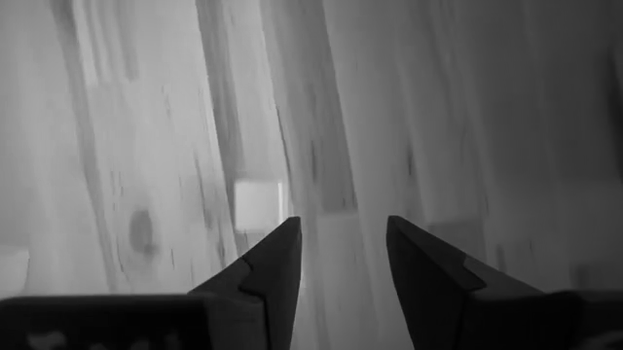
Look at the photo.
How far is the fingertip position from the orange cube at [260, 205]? It measures 9.0cm.
